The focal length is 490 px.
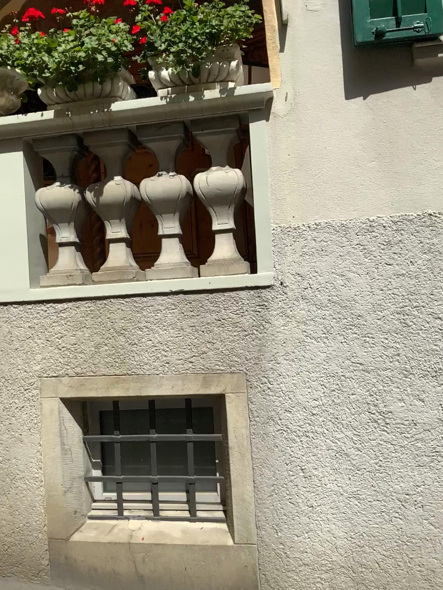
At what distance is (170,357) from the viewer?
238 centimetres

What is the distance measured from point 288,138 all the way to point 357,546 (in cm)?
189

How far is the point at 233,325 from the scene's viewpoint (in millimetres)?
2336

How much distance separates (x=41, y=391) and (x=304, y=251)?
1.47m

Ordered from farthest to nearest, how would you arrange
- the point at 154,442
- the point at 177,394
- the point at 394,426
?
the point at 154,442
the point at 177,394
the point at 394,426

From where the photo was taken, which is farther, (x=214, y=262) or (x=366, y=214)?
(x=214, y=262)

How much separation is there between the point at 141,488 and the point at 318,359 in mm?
1172

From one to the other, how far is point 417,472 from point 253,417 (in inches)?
29.8

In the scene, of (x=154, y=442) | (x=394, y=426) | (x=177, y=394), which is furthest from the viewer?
(x=154, y=442)

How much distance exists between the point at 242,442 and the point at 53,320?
43.9 inches

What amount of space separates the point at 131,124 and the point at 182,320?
0.98 metres

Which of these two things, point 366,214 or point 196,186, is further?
point 196,186

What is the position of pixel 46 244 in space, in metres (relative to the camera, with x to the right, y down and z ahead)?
(-0.92, -0.26, 2.57)

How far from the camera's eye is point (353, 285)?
7.36ft

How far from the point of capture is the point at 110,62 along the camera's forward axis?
2307 mm

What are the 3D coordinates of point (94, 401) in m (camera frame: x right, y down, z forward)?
(-0.67, 0.56, 2.58)

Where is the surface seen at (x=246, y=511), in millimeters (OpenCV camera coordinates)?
(114, 1019, 2297)

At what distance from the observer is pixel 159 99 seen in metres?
2.34

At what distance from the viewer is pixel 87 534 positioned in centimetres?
244

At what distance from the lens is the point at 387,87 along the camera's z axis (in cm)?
222

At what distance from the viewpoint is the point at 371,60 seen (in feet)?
7.36

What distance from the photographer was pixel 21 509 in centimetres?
247
